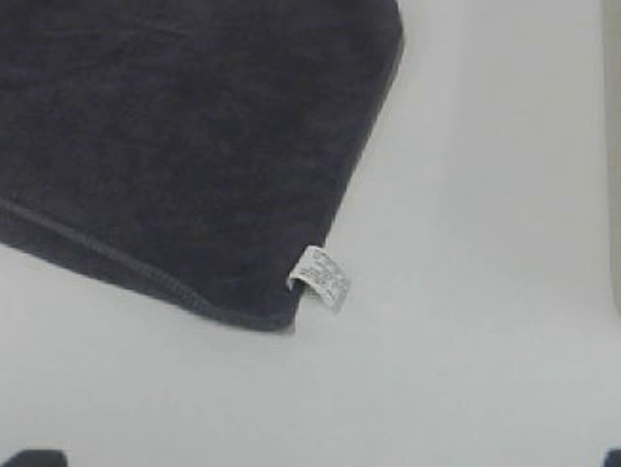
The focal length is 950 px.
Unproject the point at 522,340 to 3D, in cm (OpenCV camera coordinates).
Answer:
(10.3, 5.2, 45.7)

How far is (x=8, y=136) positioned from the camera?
0.54 metres

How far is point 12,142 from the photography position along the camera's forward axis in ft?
1.77

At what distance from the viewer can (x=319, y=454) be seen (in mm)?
413

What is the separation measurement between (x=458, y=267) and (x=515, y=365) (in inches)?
2.53

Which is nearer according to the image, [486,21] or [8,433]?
[8,433]

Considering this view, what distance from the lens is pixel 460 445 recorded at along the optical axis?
416mm

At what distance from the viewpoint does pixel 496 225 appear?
0.51 meters

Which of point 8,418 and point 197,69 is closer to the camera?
point 8,418

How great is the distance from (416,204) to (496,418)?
138 millimetres

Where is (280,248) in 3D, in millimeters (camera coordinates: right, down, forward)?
(-15, 8, 488)

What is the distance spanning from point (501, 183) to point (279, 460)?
0.21 meters

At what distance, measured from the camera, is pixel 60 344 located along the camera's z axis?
0.45m

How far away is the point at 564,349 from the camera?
45.3 centimetres

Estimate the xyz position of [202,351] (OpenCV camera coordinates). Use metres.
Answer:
(-0.051, 0.056, 0.450)

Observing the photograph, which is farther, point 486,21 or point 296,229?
point 486,21

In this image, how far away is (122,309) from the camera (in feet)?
1.53

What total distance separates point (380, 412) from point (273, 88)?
22.8cm

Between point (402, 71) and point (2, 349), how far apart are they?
294 mm

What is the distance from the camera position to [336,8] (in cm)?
62.2

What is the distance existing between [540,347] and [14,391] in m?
0.24
